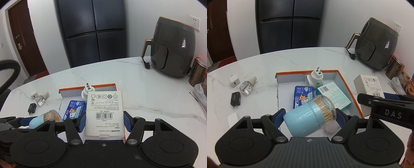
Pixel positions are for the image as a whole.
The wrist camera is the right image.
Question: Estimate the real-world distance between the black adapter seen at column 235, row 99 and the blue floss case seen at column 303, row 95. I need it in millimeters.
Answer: Around 225 millimeters.

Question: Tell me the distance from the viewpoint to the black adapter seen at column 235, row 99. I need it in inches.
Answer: Around 9.7 inches.

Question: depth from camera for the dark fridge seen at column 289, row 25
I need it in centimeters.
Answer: Around 101.0 centimeters.

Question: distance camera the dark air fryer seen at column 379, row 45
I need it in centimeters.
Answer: Close to 39.0 centimeters.

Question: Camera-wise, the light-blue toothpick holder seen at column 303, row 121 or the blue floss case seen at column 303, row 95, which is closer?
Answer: The light-blue toothpick holder is nearer the lens.

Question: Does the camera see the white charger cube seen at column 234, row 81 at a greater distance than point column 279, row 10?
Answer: No.

